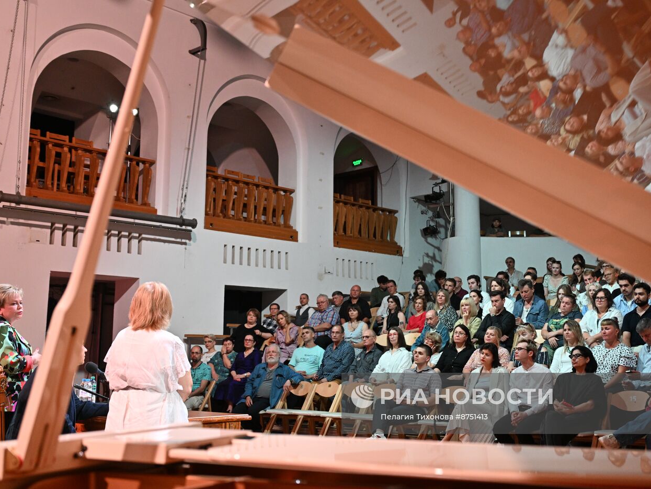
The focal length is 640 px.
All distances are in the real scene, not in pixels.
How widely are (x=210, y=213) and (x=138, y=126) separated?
106 inches

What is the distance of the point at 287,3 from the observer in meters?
1.22

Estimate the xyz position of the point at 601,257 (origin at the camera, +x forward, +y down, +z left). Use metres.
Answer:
(1.59, 0.03, -0.69)

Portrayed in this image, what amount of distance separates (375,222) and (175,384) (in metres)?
10.00

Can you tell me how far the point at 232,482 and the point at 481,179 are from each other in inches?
35.4

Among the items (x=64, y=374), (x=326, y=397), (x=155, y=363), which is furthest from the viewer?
(x=326, y=397)

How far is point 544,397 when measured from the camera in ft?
15.7

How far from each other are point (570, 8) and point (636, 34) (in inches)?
5.1

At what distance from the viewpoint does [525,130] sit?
1.46 meters

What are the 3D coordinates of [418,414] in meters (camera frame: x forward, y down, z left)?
(5.50, 1.45, -0.79)

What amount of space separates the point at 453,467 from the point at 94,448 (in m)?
0.71

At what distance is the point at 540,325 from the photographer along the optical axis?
674 centimetres

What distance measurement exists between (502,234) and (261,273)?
505 cm

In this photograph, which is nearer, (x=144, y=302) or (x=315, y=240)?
(x=144, y=302)

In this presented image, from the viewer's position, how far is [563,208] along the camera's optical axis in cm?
156

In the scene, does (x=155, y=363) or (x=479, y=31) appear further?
(x=155, y=363)

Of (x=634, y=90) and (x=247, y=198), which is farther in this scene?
(x=247, y=198)

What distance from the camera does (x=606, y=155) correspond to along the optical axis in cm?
144

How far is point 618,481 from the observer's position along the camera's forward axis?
3.53ft

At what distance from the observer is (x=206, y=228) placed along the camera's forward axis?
9931mm

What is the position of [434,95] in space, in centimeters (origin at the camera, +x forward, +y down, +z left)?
(145, -34, -25)

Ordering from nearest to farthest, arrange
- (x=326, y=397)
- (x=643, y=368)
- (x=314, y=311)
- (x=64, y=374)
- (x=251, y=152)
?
(x=64, y=374) < (x=643, y=368) < (x=326, y=397) < (x=314, y=311) < (x=251, y=152)

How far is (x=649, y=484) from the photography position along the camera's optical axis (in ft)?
3.49
